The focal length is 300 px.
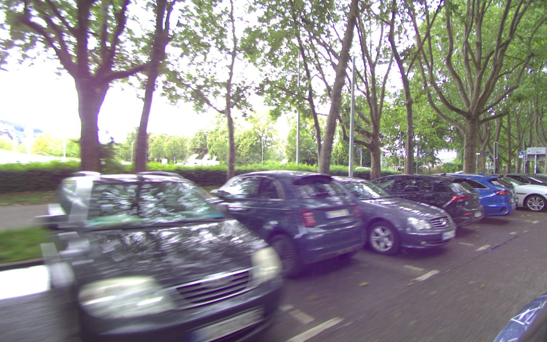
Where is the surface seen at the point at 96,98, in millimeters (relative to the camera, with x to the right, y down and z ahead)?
(-7330, -2869, 12637)

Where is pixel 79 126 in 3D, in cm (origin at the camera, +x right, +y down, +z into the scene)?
(-741, -164, 1172)

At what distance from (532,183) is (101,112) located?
1792 centimetres

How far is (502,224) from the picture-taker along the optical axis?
8483mm

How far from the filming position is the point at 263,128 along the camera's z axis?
70457mm

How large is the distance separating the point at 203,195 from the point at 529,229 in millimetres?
8491

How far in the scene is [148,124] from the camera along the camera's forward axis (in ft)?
21.7

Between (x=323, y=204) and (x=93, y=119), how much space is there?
435 inches

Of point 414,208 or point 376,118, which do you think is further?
point 376,118

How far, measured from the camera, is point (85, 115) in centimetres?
1173

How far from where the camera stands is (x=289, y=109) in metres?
29.3

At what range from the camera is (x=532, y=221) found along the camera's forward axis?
8.98 meters

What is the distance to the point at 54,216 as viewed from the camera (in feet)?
9.02

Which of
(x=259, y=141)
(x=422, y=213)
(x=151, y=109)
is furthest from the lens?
(x=259, y=141)

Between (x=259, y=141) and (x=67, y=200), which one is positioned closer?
(x=67, y=200)

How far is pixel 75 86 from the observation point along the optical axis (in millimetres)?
11585

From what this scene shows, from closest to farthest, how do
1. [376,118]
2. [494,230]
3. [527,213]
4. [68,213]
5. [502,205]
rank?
1. [68,213]
2. [494,230]
3. [502,205]
4. [527,213]
5. [376,118]

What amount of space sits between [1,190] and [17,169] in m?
0.90

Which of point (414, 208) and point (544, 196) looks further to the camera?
point (544, 196)

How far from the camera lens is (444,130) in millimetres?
43572

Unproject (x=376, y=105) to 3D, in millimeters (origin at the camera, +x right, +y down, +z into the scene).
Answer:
(8554, -5182, 24960)

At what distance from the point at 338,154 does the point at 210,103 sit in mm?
37454

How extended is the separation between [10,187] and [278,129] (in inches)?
2436
